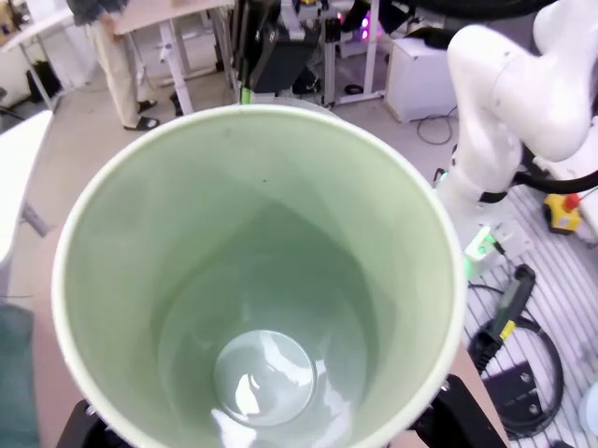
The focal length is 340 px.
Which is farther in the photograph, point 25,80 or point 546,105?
point 25,80

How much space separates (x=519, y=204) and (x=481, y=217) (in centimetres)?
26.5

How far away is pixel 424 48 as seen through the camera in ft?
5.47

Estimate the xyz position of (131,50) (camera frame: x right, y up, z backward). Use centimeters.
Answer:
(-103.6, 116.9, -179.9)

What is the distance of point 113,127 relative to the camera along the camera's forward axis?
2.22 meters

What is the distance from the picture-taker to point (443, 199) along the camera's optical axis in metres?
0.57

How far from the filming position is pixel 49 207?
1818mm

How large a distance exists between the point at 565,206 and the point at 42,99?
4.04m

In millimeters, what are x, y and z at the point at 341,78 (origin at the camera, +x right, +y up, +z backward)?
(375, 1153, -2360)

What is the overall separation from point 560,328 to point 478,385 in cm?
34.1

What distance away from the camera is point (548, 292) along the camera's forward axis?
1.813 ft

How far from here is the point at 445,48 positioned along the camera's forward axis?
1.64 m

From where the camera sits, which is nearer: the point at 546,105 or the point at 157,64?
the point at 546,105

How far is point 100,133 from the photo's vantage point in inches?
86.89

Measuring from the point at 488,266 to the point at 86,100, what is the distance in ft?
10.78

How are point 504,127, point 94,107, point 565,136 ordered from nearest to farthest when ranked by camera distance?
1. point 565,136
2. point 504,127
3. point 94,107

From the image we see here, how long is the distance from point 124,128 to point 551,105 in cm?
246.6

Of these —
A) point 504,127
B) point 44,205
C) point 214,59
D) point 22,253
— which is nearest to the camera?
point 504,127

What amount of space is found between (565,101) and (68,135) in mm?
2969

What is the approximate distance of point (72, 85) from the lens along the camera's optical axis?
112.67 inches

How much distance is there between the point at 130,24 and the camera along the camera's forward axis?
4.791 feet

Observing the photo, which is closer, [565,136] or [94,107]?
[565,136]

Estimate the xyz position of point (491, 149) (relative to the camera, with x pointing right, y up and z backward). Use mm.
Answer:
(300, 123, -437)
